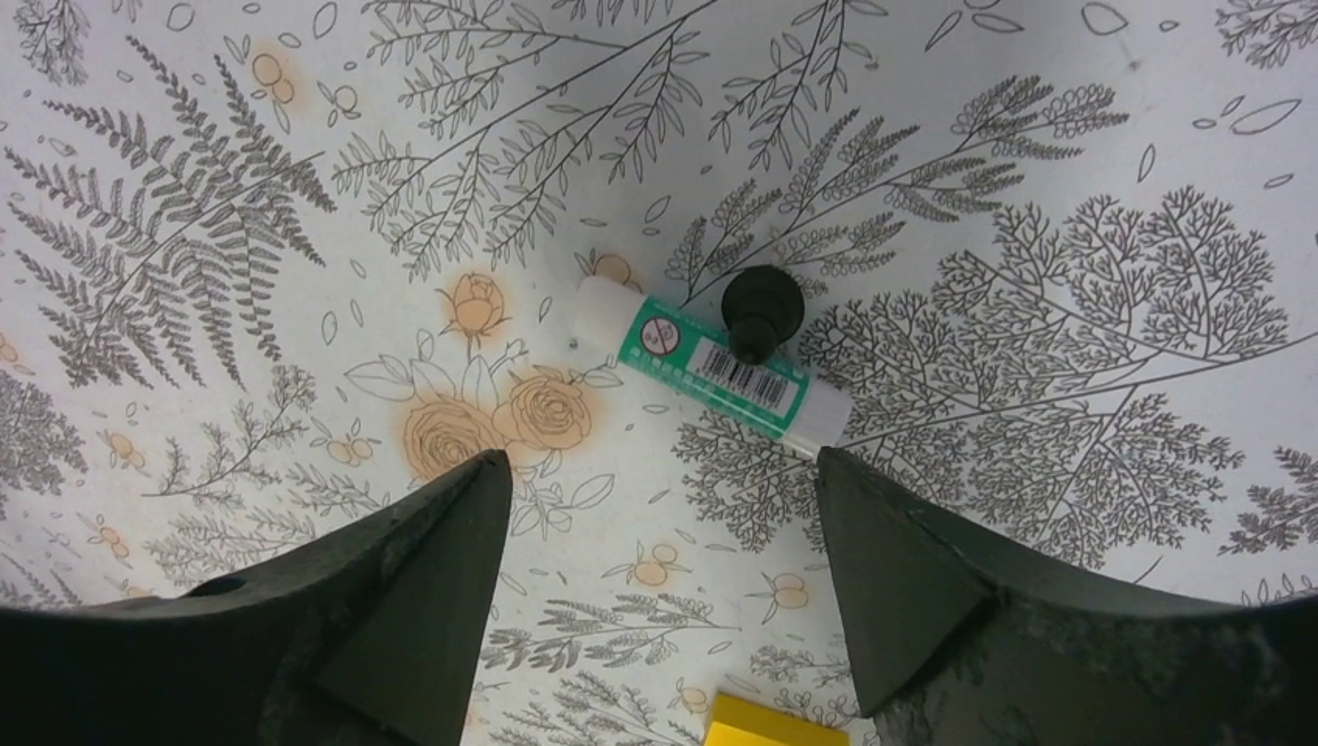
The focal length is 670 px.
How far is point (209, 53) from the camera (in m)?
0.184
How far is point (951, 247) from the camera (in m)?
0.161
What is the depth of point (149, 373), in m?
0.246
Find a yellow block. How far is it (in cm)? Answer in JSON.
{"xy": [748, 715], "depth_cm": 24.2}
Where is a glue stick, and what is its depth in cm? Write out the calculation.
Pixel: (771, 397)
Edge pixels: (578, 296), (841, 432)
Apparent size = √((841 − 578)² + (432 − 296)²) = 296 px
Actual size ≈ 7.7 cm
Depth = focal length × actual size / apparent size = 670 × 7.7 / 296 = 17.4 cm
